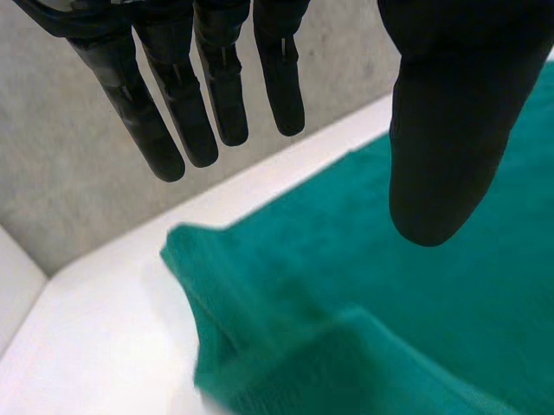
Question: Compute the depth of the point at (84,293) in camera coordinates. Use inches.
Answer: 19.7

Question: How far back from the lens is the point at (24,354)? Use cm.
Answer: 41.5

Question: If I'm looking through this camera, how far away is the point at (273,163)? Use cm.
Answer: 66.7

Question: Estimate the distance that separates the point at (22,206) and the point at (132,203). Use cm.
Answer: 18.5

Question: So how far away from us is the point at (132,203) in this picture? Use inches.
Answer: 26.3

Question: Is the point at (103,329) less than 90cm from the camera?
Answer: yes

